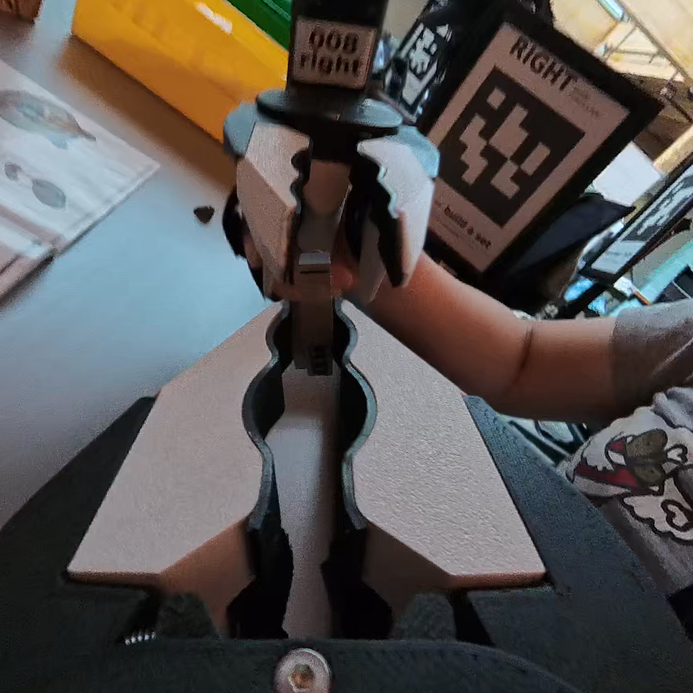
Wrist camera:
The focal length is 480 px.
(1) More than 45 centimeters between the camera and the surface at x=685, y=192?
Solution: yep
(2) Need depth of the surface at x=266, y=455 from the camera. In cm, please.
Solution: 8.1 centimeters
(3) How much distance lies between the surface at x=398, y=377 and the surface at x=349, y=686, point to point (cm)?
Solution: 6.0 centimeters
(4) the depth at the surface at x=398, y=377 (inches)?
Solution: 4.0 inches
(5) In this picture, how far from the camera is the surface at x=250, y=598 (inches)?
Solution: 7.6 inches
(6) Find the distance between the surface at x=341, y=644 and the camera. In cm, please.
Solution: 5.3 centimeters
